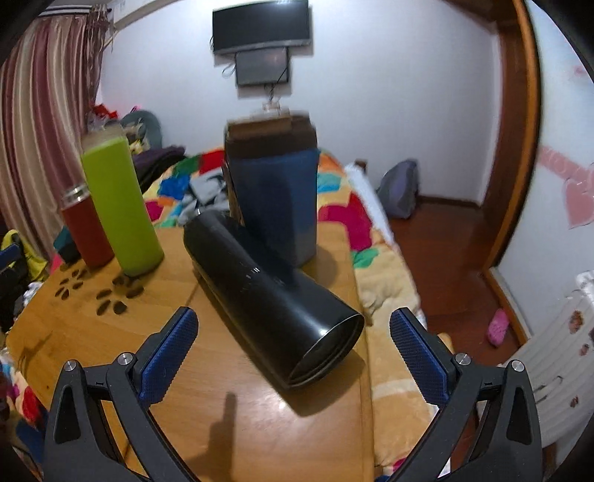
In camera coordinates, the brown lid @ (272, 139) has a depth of 157 millimetres.
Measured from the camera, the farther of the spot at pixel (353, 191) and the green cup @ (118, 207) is the spot at pixel (353, 191).
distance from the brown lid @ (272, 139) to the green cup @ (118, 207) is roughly 181 millimetres
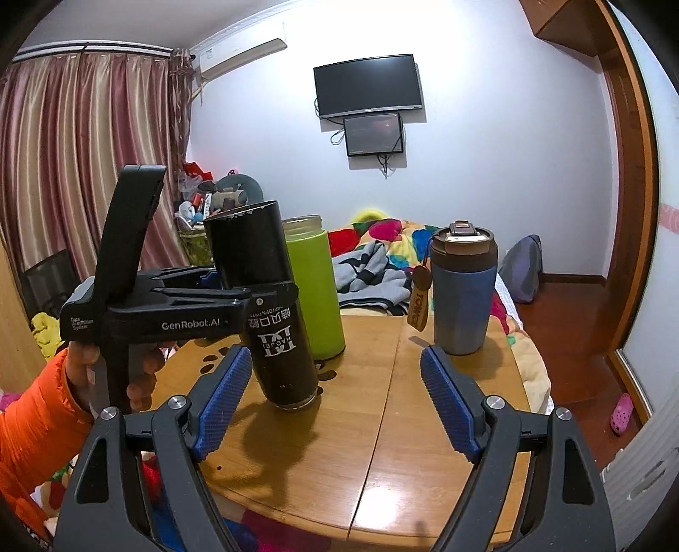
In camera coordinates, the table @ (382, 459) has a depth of 189 millimetres.
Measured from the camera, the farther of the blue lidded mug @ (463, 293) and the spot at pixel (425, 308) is the spot at pixel (425, 308).
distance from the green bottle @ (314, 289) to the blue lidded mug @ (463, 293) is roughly 168 millimetres
